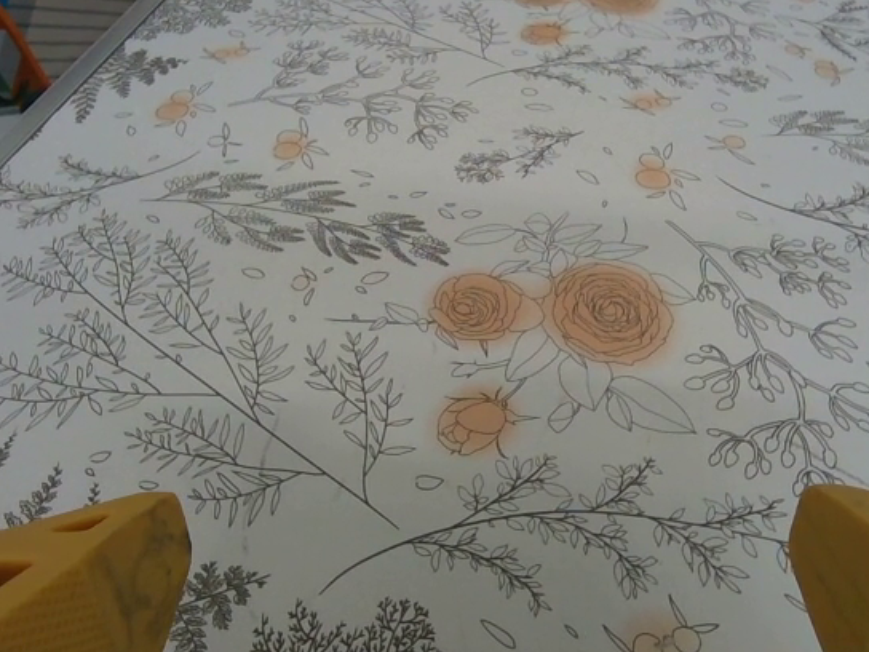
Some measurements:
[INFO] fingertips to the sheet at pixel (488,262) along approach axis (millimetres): 123
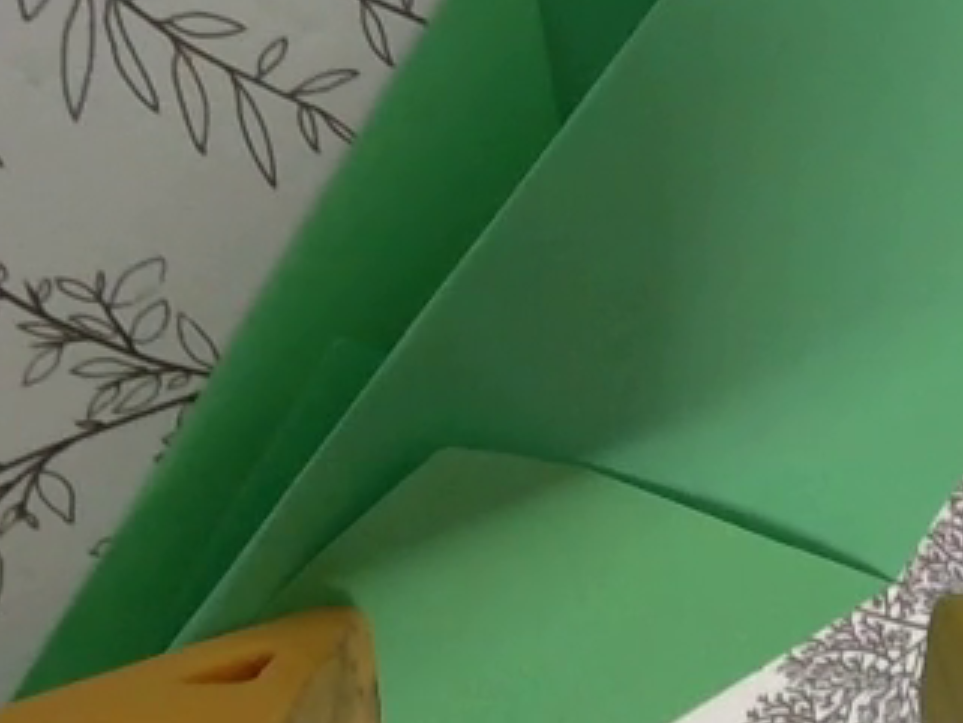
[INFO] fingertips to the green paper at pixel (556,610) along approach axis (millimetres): 21
